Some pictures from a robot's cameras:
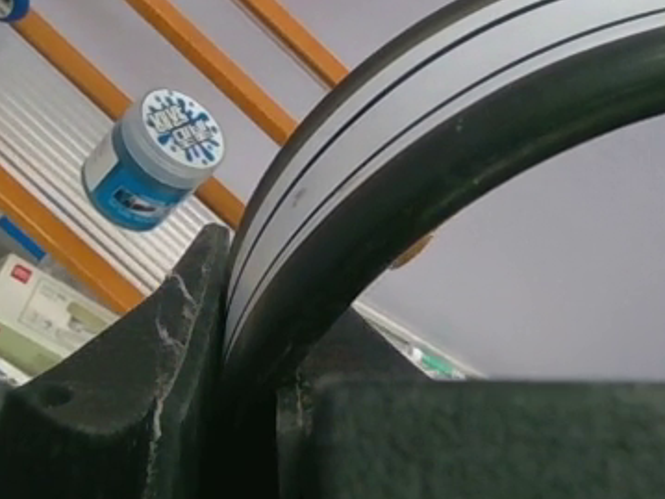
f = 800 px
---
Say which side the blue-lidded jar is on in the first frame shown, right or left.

Left

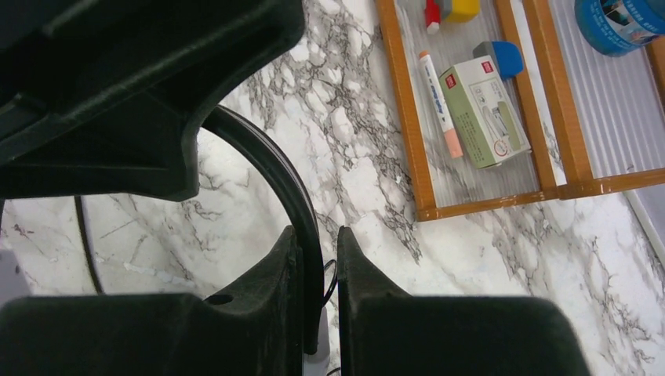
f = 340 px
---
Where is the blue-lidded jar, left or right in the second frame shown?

Right

